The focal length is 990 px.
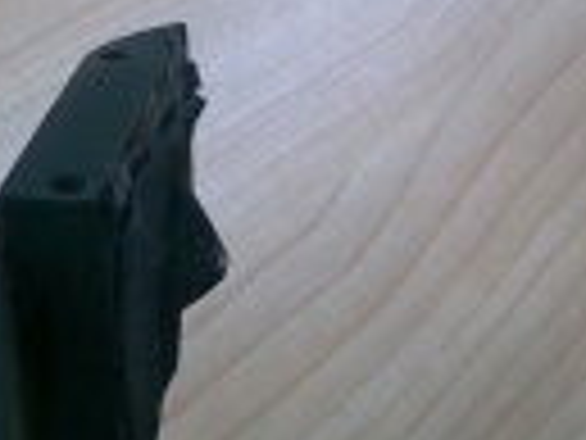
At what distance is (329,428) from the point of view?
17.6 cm

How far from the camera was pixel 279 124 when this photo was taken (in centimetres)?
18.5

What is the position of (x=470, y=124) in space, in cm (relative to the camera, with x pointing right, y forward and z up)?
(3.4, 19.1, 1.9)

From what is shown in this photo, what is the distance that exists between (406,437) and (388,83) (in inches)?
2.57

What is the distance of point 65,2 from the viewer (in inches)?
7.25

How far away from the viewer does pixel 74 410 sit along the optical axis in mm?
83

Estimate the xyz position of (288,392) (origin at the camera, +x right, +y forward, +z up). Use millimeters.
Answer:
(-1, 176, -29)

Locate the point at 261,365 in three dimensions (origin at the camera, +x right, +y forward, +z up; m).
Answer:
(-0.005, 0.176, -0.025)

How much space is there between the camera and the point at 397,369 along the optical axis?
0.588 feet

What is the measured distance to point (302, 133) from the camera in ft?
0.608

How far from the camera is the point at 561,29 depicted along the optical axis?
0.198 m

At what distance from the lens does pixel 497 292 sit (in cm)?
18.4

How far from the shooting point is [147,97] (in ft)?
0.301
